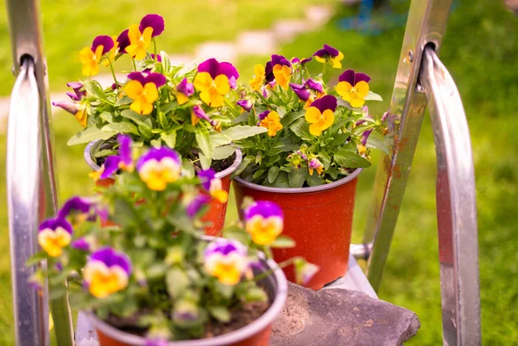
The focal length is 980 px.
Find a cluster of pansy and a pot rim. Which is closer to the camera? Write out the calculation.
Cluster of pansy: at (158, 246), depth ~ 61.4 cm
Pot rim: at (99, 141), depth ~ 78.3 cm
Compare the depths: 61.4 < 78.3
Answer: cluster of pansy
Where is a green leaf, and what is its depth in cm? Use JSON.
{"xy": [91, 135], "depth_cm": 74.6}
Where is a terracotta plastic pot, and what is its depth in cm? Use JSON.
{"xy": [214, 205], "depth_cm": 77.3}
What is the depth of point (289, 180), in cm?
81.3
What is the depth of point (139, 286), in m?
0.599
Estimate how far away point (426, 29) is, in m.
0.768
